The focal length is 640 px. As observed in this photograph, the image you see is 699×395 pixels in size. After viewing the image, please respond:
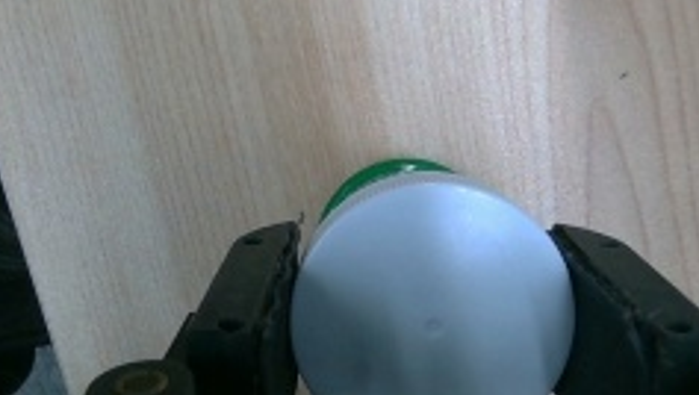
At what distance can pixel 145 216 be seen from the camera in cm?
14.8

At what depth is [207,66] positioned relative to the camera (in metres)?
0.142

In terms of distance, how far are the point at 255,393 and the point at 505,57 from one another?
9.7cm

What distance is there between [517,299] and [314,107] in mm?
76

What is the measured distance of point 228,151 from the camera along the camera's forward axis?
145 millimetres

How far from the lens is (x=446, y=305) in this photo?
0.079 metres

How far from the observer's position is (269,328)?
0.242ft

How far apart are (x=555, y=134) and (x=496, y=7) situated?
0.030 m

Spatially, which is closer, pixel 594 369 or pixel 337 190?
pixel 594 369

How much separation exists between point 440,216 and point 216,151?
3.05 inches

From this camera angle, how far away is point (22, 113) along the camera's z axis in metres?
0.145

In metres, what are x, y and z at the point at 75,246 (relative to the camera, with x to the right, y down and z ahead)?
(-0.063, 0.011, 0.149)

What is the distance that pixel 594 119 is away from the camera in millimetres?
140

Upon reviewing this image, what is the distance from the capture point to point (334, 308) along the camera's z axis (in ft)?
0.264

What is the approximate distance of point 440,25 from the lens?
13.9 centimetres

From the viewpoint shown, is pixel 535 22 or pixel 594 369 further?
pixel 535 22

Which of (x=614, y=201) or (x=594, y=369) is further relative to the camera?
(x=614, y=201)

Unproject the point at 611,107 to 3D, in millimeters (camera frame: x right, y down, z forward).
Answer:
(57, -20, 140)

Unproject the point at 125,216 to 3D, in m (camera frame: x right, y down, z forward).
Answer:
(-0.051, 0.005, 0.148)

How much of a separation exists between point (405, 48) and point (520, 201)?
4.2 cm
